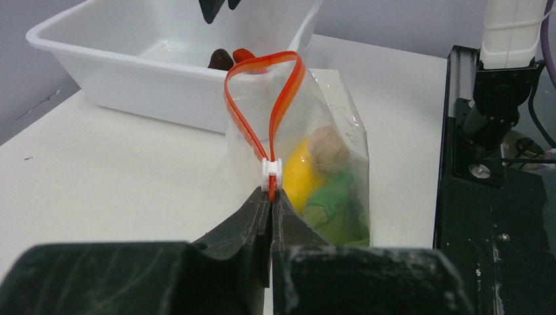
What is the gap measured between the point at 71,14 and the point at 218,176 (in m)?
0.383

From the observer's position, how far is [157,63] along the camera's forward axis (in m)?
0.375

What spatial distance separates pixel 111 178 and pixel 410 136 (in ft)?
1.609

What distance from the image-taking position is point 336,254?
0.110ft

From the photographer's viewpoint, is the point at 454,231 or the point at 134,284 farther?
the point at 454,231

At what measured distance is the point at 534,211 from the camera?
388 millimetres

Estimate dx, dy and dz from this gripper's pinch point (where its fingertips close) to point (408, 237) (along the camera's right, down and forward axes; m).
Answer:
(0.171, 0.084, 0.222)

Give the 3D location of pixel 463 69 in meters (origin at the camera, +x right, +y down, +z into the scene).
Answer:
(0.391, -0.195, 0.606)

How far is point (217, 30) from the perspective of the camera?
63.5 centimetres

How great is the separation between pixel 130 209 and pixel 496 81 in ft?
1.746

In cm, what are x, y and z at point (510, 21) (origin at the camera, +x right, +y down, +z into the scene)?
(27.3, -16.6, 33.5)

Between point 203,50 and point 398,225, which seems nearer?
point 398,225

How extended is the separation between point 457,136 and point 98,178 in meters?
0.583

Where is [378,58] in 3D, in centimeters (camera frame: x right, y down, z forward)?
(22.0, -23.3, 64.3)

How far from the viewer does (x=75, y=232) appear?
37.8 cm

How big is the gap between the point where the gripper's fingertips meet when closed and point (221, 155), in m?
0.325

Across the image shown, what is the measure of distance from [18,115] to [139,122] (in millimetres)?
239

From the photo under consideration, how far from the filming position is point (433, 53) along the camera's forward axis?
2.271 feet

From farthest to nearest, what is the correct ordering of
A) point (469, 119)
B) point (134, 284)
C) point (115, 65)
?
point (469, 119) > point (115, 65) > point (134, 284)

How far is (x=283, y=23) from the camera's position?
578 mm

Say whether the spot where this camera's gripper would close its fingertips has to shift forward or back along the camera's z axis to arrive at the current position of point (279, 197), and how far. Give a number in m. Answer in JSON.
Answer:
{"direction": "back", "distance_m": 0.021}

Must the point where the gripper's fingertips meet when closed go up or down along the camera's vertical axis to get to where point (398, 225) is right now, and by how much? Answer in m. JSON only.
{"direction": "down", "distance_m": 0.071}

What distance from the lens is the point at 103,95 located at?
49.4 cm

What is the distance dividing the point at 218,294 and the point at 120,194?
1.404 feet

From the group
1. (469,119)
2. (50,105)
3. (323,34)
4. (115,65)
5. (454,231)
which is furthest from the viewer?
(323,34)

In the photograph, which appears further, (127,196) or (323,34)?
(323,34)

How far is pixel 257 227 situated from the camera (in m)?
0.095
